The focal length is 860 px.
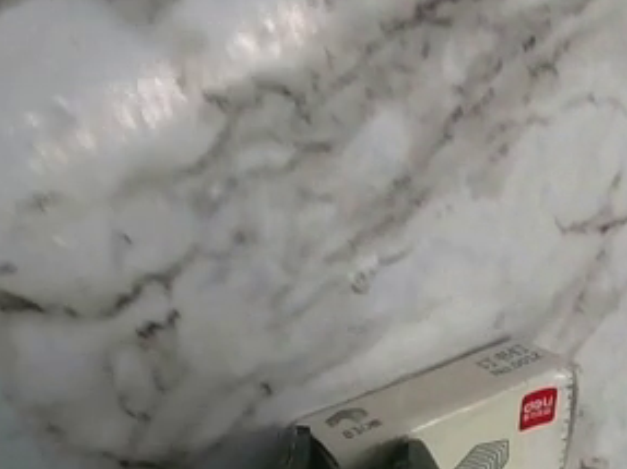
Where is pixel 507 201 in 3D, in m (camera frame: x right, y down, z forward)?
(0.037, -0.006, 0.161)

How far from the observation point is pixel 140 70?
11.5 cm

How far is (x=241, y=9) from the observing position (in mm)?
121

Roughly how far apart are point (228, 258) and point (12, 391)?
1.40 inches

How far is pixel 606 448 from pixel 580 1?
11.3 cm

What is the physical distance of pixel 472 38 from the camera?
0.145m

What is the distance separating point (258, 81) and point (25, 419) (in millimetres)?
57

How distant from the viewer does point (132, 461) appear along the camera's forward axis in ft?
0.428

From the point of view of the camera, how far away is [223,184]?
4.97 inches

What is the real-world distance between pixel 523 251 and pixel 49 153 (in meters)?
0.094

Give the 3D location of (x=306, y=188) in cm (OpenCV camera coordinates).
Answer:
(-0.1, -0.7, 13.5)

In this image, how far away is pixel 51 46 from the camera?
10.8 centimetres

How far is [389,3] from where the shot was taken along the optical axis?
133 mm

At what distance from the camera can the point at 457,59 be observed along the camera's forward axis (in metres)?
0.144

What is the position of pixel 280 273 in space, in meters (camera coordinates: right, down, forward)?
(-0.005, 0.006, 0.136)

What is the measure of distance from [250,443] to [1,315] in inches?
1.90

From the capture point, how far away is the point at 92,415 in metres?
0.125

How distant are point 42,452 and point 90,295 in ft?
0.079
